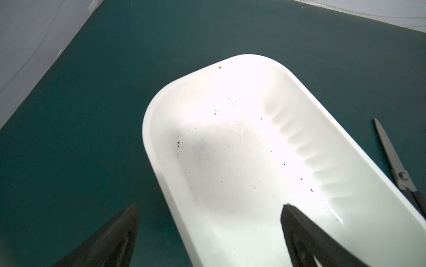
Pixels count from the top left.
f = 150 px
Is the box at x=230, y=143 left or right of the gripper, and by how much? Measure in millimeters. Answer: right: 25 millimeters
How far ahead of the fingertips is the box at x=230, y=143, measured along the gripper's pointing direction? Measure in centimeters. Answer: approximately 10.0 centimeters
